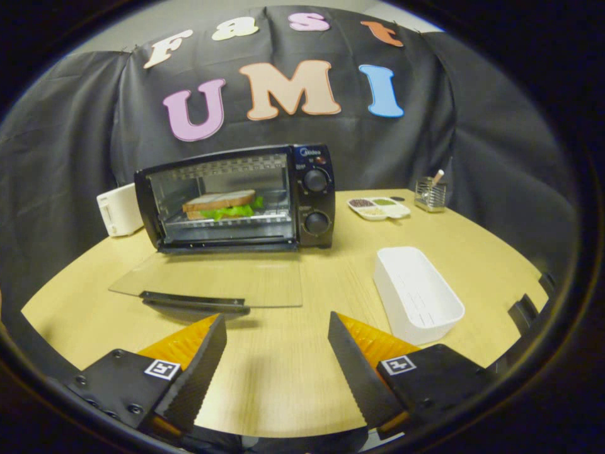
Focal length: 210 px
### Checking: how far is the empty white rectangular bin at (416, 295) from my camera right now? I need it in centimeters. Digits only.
18.5

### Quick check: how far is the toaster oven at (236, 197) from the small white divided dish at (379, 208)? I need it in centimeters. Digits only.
38.6

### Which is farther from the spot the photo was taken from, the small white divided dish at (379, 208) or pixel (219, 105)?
pixel (219, 105)

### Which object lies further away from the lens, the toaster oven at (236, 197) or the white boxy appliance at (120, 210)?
white boxy appliance

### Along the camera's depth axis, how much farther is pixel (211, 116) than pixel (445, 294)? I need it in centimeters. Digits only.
49.4

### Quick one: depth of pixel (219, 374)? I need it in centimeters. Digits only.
14.7

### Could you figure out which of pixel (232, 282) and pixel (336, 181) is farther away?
pixel (336, 181)

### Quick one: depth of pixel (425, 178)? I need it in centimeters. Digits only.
59.0

